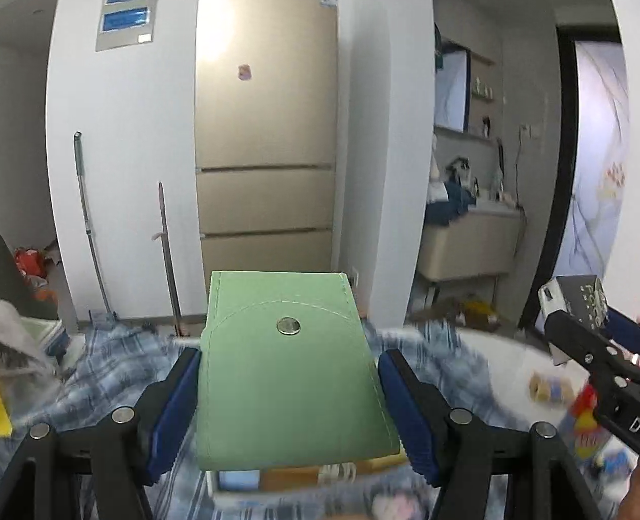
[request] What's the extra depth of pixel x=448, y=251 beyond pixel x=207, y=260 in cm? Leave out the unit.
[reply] 39.2
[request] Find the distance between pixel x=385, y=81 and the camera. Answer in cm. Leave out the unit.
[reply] 120.8
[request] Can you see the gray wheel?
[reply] no
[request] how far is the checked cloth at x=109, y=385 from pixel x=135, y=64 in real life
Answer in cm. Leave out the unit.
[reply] 156.9
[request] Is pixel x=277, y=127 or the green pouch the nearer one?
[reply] green pouch
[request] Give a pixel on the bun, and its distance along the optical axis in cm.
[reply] not in view
